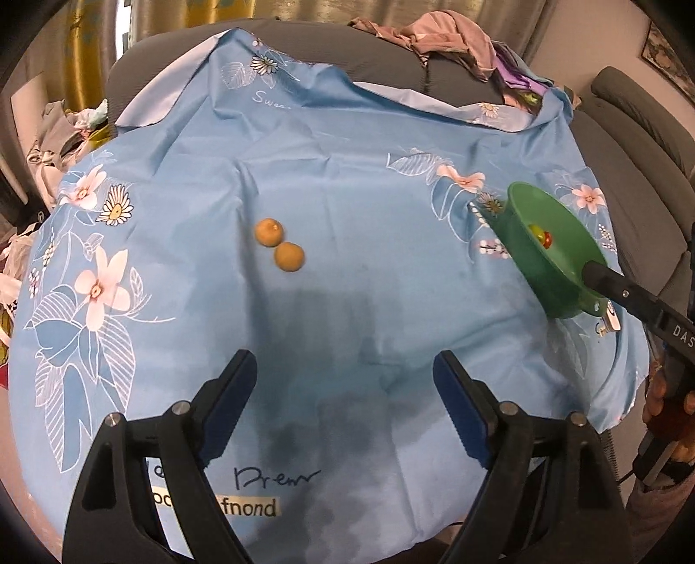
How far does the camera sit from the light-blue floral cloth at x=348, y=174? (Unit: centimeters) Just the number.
31.8

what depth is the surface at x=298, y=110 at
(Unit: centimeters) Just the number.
43.9

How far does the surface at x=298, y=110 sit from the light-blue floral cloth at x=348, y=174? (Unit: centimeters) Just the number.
25.5

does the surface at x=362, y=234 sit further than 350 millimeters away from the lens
No.

